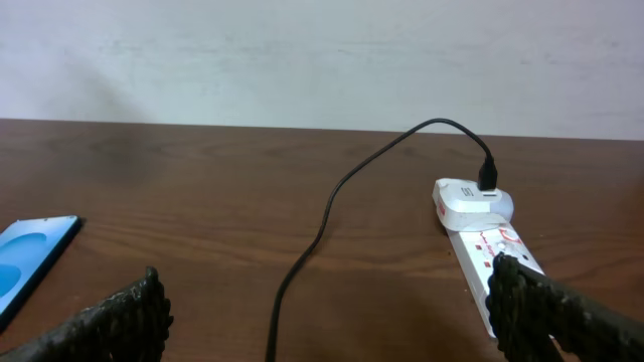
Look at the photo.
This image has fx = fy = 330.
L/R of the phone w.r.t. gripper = left
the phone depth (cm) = 34.4
